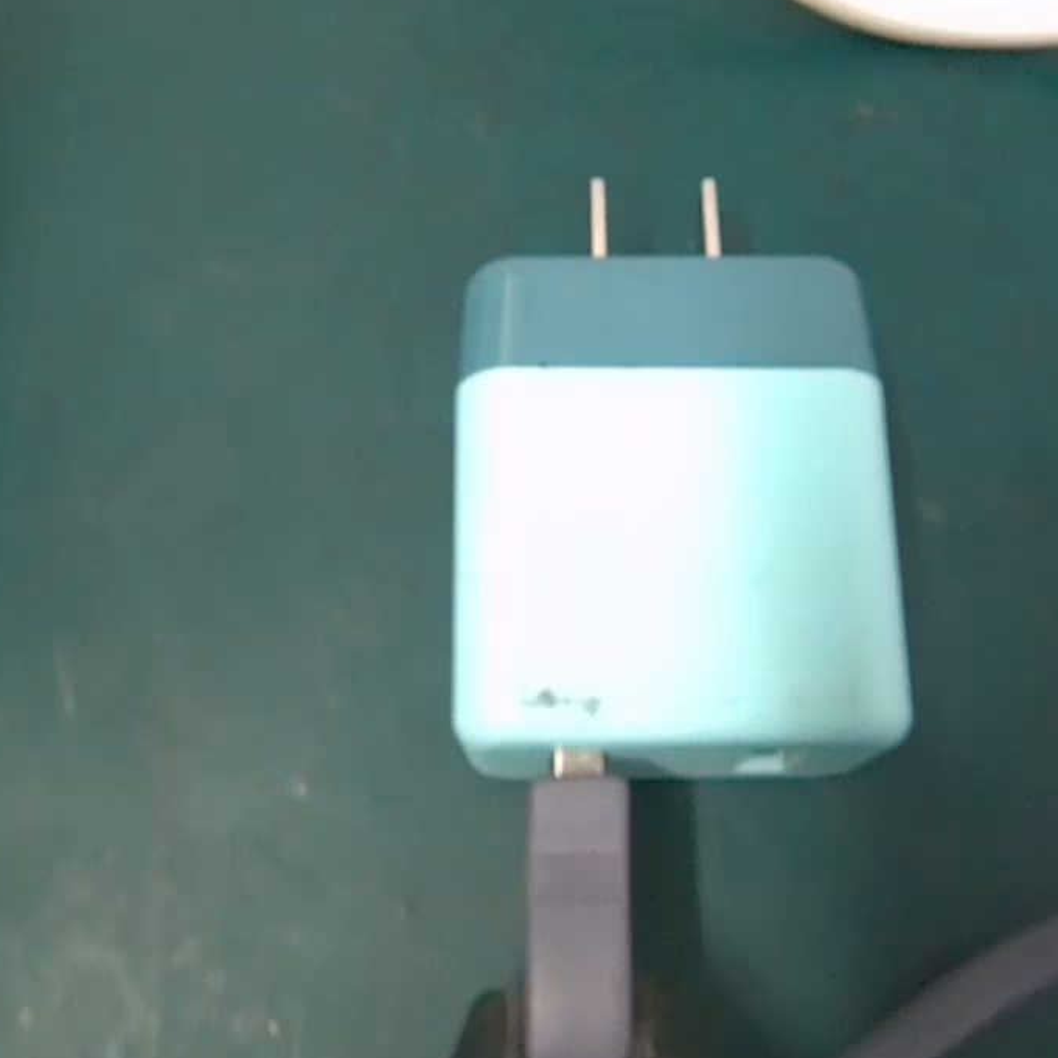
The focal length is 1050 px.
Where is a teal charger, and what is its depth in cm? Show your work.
Pixel: (675, 507)
Edges: (455, 517), (894, 517)
Apparent size = 894 - 455 = 439 px
Real size ≈ 4.0 cm
Depth = focal length * real size / apparent size = 1050 * 4.0 / 439 = 9.6 cm
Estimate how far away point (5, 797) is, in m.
0.11
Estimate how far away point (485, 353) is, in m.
0.10
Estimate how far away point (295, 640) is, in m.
0.11
